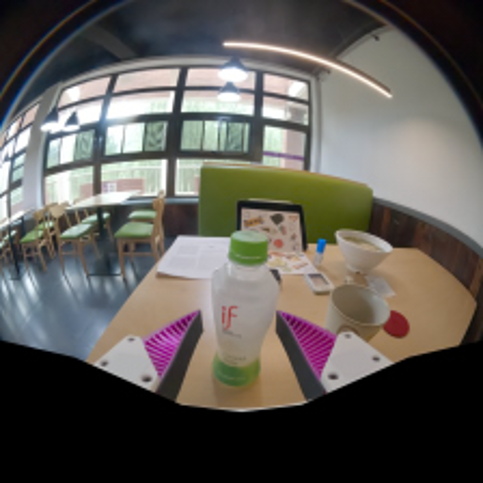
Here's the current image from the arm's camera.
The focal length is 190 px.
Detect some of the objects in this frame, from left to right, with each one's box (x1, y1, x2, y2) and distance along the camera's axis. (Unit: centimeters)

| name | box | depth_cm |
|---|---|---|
| wooden chair | [114, 198, 164, 278] | 157.0 |
| wooden chair | [127, 190, 166, 222] | 227.9 |
| white paper sheet | [157, 235, 231, 278] | 54.7 |
| green booth seat | [198, 164, 373, 244] | 122.3 |
| plastic bottle | [211, 231, 280, 386] | 14.2 |
| black pendant lamp | [218, 82, 239, 101] | 185.5 |
| black tablet | [237, 198, 306, 252] | 67.3 |
| plastic bottle | [313, 239, 326, 267] | 53.7 |
| beige cup | [326, 285, 390, 341] | 27.5 |
| white bowl | [336, 229, 392, 274] | 44.4 |

